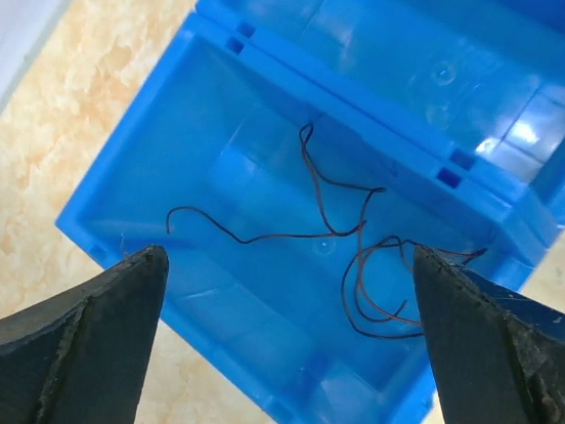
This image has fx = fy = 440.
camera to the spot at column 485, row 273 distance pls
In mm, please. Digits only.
259
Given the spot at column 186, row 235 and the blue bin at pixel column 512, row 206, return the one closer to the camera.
blue bin at pixel column 512, row 206
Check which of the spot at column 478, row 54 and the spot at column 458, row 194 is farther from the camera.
spot at column 478, row 54
